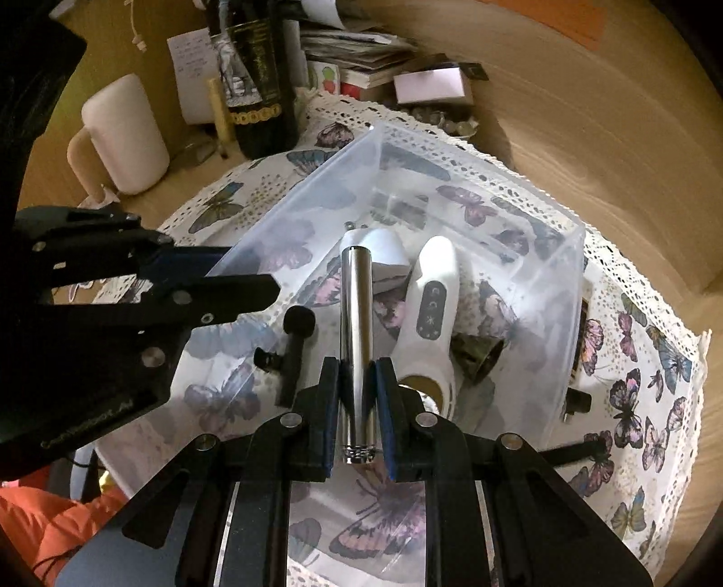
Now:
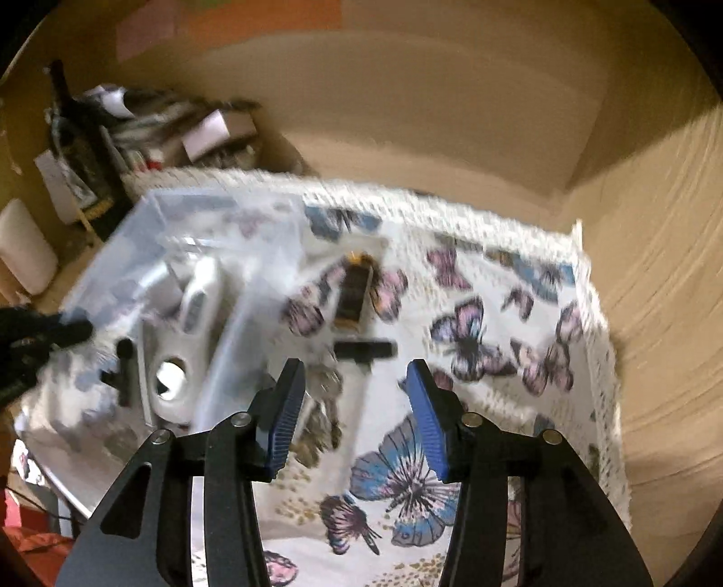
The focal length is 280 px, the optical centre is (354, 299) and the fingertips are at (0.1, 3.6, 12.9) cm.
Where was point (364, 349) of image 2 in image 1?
[575, 400]
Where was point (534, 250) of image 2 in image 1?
[674, 339]
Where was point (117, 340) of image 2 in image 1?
[288, 305]
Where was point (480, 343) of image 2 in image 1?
[632, 415]
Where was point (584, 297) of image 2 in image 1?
[692, 397]
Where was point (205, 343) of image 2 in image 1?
[450, 359]
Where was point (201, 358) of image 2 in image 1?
[453, 381]
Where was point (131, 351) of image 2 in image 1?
[310, 329]
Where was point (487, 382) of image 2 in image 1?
[628, 450]
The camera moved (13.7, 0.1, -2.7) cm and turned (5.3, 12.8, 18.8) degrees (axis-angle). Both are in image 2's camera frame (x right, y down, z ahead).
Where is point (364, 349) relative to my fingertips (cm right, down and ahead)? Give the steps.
Same point in image 1: (575, 400)
Lens distortion: too large to triangulate
Depth by eye: about 20.9 cm
Right of the camera = (x - centre x) * depth / focal length = (364 - 354) * 20.9 / 280 = 0.7 cm
Down from the camera = (y - centre y) * depth / focal length = (349 - 299) * 20.9 / 280 = 3.7 cm
From the fingertips = (right, down, depth) - fingertips = (0.7, 3.7, 20.9) - (0.1, 3.6, 12.9) = (0.6, 0.1, 8.0) cm
Between the fingers? no
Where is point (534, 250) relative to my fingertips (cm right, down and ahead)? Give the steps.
Same point in image 1: (674, 339)
Lens distortion: too large to triangulate
Depth by eye: about 26.8 cm
Right of the camera: about 20.7 cm
Down from the camera: about -5.6 cm
From the fingertips = (right, down, depth) - fingertips = (20.7, -5.6, 26.8) - (0.1, 3.6, 12.9) = (20.6, -9.2, 13.9) cm
Between the fingers? no
